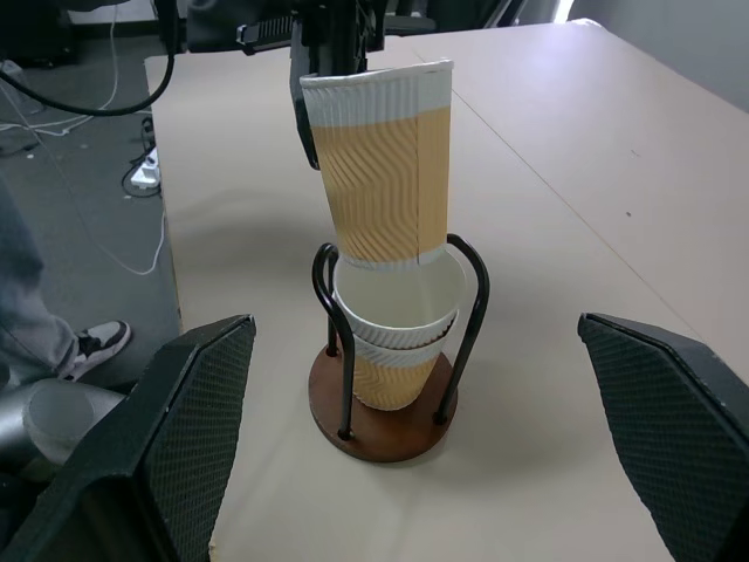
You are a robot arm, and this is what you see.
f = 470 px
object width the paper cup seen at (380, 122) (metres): 0.053
